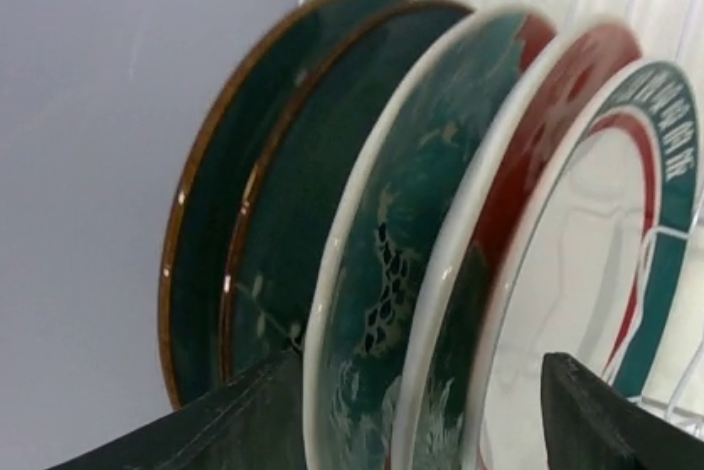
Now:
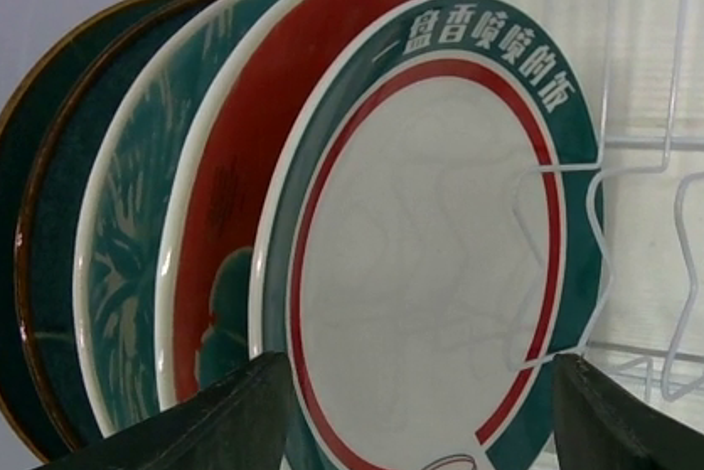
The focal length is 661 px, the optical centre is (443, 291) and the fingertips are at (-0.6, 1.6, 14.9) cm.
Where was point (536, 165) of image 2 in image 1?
[641, 223]
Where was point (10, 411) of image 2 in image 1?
[172, 368]
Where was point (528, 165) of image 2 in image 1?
[635, 222]
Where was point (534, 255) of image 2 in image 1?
[614, 306]
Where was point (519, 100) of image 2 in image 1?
[652, 164]
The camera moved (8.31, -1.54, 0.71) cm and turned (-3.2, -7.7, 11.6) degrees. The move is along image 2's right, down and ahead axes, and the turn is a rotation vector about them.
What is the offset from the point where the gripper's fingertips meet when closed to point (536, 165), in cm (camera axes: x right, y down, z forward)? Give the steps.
Match in image 1: (641, 223)
Lens distortion: small
Corrected for the turn = (641, 223) rotated by (3.2, 7.7, -11.6) degrees = (721, 131)
Shift in x = 721 - 536 = 185 px
Pixels from centre = 721 - 443 = 278 px
Depth = (focal length × move right - pixels from centre × move ahead) / shift = (661 × 8.31 - 278 × 0.71) / 185 = (5492.91 - 197.38) / 185 = 5295.53 / 185 = 28.6 cm
Right of the camera = (x - centre x) × depth / focal length = (536 - 443) × 28.6 / 661 = 4.0 cm
Down from the camera = (y - centre y) × depth / focal length = (165 - 291) × 28.6 / 661 = -5.5 cm
Offset = (right, down, depth) - fingertips = (4.0, -5.5, 28.6) - (-0.6, 1.6, 14.9) = (4.6, -7.1, 13.7) cm
Between the fingers? no
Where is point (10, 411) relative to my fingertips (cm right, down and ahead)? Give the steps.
Match in image 1: (172, 368)
Lens distortion: small
Corrected for the turn = (172, 368) rotated by (3.2, 7.7, -11.6) degrees = (288, 370)
Shift in x = 288 - 10 = 278 px
Pixels from centre = 288 - 443 = -155 px
Depth = (focal length × move right - pixels from centre × move ahead) / shift = (661 × 8.31 - (-155) × 0.71) / 278 = (5492.91 - (-110.05)) / 278 = 5602.96 / 278 = 20.2 cm
Right of the camera ≈ -13.5 cm
Down from the camera ≈ 3.7 cm
Offset = (right, down, depth) - fingertips = (-13.5, 3.7, 20.2) - (-0.6, 1.6, 14.9) = (-12.9, 2.1, 5.3) cm
Between the fingers? no
